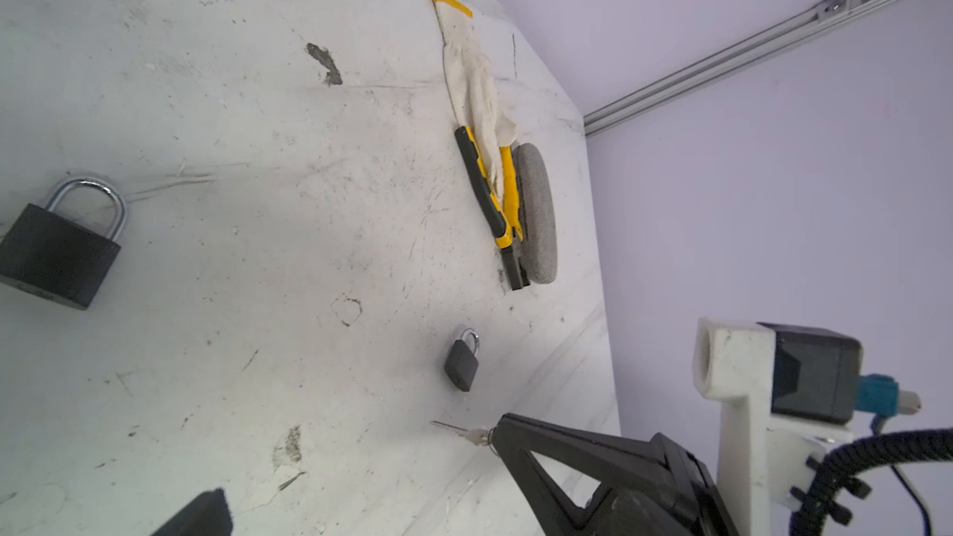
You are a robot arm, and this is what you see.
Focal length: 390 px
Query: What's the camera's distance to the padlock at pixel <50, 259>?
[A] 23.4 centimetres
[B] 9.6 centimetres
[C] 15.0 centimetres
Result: C
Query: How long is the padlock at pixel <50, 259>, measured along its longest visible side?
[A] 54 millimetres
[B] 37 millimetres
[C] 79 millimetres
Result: A
